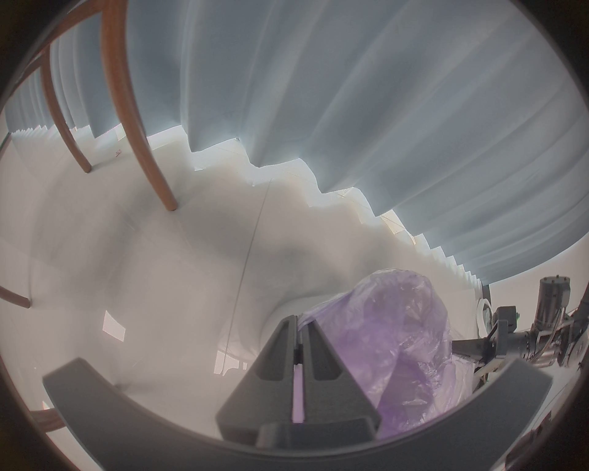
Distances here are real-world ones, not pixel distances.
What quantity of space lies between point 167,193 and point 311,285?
358mm

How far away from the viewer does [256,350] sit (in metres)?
0.264

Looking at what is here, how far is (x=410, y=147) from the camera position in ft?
1.063

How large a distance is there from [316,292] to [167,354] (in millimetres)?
334

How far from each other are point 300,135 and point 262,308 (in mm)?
396

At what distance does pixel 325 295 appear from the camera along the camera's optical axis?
364 millimetres

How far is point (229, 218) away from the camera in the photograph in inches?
13.32

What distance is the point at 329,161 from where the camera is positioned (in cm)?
37.0

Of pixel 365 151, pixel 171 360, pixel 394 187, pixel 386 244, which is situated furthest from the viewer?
pixel 386 244

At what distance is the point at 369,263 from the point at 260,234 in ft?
1.097

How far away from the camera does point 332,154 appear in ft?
1.169

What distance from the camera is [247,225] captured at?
34.9 cm

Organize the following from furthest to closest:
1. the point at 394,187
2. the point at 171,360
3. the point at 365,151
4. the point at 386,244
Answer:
the point at 386,244, the point at 394,187, the point at 365,151, the point at 171,360

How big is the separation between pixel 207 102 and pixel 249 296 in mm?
408

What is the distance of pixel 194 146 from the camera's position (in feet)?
1.019

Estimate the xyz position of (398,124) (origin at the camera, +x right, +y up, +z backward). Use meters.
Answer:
(0.188, 0.206, -0.221)

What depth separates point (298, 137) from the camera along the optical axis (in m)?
0.345

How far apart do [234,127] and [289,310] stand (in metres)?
0.463

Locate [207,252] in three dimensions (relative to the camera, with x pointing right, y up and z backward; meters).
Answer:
(-0.178, -0.032, -0.294)

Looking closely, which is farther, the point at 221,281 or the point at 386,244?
the point at 386,244

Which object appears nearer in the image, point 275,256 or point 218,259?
point 218,259

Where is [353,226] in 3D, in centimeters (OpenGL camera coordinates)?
(18.3, 3.2, -48.6)
